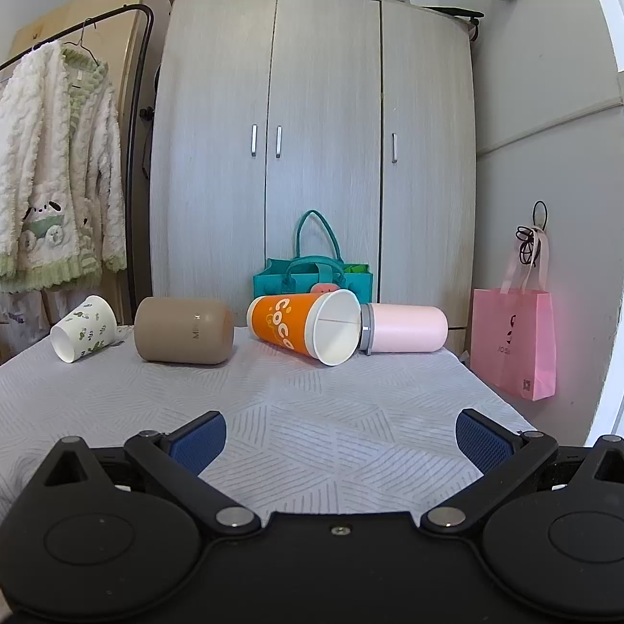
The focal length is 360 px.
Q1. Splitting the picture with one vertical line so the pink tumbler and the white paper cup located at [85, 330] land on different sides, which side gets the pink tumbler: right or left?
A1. Right

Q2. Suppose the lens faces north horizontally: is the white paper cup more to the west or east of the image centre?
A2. West

